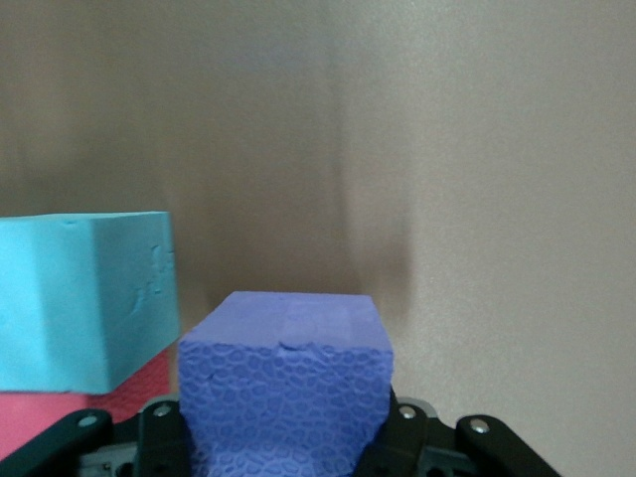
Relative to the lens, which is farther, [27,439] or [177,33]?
[177,33]

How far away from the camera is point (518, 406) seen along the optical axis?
7.07 inches

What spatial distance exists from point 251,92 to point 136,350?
118 mm

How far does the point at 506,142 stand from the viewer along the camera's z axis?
6.57 inches

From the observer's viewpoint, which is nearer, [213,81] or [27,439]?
[27,439]

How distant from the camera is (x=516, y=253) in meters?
0.172

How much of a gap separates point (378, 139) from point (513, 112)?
5.9cm

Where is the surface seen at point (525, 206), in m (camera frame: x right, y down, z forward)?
(0.090, -0.016, 0.170)

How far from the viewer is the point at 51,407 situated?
131 mm

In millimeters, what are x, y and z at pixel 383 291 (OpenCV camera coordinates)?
(29, 22, 178)

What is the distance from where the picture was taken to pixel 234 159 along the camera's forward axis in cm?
17.6

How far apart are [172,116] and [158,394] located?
12.9 centimetres

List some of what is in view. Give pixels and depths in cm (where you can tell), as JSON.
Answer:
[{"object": "light blue block", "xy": [85, 299], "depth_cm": 12.6}, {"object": "purple block", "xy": [288, 389], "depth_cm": 10.4}, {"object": "red block", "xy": [40, 428]}]

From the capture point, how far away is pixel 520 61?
0.534 feet

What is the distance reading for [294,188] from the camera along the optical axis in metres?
0.175

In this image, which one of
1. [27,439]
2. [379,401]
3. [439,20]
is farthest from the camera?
[439,20]

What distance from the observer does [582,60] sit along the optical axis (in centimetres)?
16.1

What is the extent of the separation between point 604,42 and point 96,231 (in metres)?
0.211
